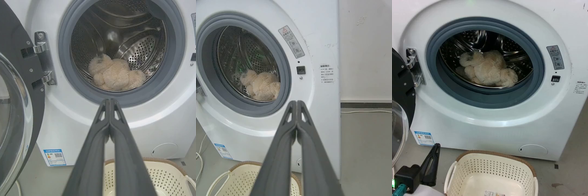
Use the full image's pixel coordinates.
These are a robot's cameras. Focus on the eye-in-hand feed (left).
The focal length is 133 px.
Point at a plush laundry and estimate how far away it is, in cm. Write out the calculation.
Pixel: (115, 73)
Opposite edges: (88, 67), (143, 83)
Span in pixels = sqrt((143 - 88)**2 + (83 - 67)**2) = 57 px
True span ~ 20.8 cm
Distance from the camera = focal length * true span / span in pixels = 133 * 20.8 / 57 = 48.5 cm
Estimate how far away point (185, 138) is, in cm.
52.3
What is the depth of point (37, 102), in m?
0.325
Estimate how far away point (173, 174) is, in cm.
45.0
